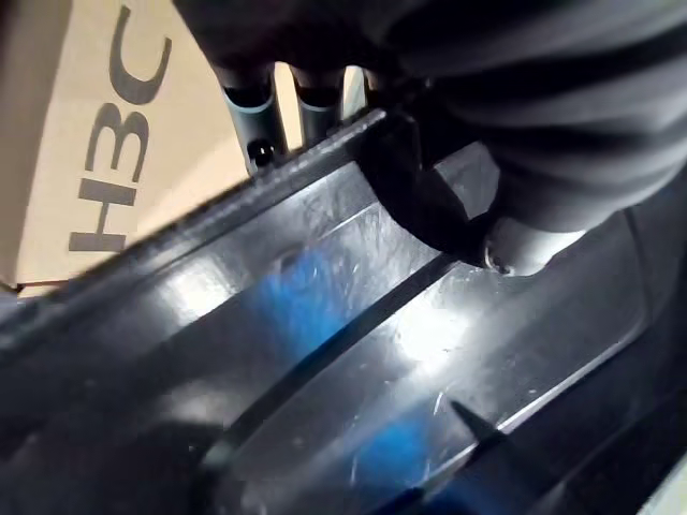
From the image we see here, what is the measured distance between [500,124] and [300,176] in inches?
2.59

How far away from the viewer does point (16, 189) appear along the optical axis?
219 mm

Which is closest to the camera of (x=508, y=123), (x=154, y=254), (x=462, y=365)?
(x=508, y=123)

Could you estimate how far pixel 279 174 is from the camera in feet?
0.340

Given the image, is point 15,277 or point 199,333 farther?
point 15,277

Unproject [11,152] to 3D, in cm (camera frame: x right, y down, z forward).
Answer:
(-21.7, -8.0, 21.1)

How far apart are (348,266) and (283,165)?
0.153 ft

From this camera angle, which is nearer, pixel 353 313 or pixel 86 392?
pixel 86 392

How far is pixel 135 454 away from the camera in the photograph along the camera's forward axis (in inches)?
5.07

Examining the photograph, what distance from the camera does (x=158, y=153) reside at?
257 millimetres

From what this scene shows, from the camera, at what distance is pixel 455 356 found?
198 millimetres

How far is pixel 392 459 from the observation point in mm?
201

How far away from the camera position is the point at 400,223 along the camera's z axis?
0.411 ft

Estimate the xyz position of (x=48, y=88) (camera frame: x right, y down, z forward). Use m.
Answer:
(-0.191, -0.119, 0.209)

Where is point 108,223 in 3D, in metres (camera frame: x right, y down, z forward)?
(-0.186, -0.041, 0.257)

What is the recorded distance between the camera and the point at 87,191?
0.241m

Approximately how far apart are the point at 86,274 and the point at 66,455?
6.7 cm

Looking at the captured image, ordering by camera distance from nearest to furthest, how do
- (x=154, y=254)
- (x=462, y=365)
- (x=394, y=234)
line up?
(x=154, y=254) → (x=394, y=234) → (x=462, y=365)

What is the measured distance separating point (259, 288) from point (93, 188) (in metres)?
0.209

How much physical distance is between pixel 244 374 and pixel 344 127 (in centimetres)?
9.5

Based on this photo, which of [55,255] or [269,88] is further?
[55,255]

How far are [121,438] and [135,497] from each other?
3.8cm

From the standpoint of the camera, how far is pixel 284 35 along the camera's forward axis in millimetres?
55
